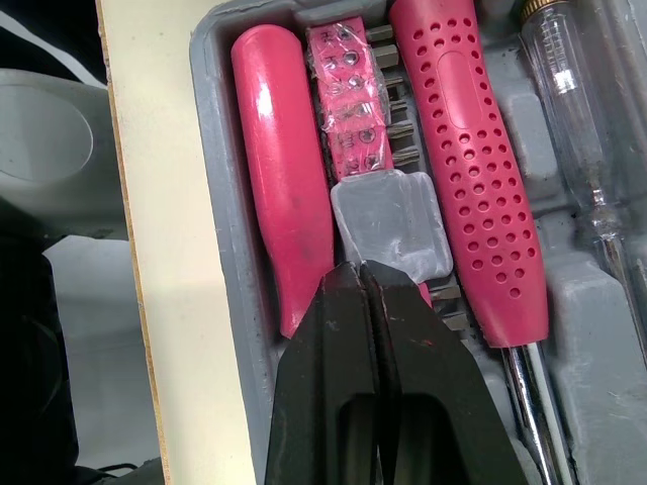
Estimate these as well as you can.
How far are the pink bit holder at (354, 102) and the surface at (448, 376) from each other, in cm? 7.2 centimeters
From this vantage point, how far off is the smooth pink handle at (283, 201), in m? 0.096 meters
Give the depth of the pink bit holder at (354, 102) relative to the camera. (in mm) 102 millimeters
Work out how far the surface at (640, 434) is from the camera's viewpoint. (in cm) 8.8 centimeters
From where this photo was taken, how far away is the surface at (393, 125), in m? 0.107 meters
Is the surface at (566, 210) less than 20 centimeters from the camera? yes
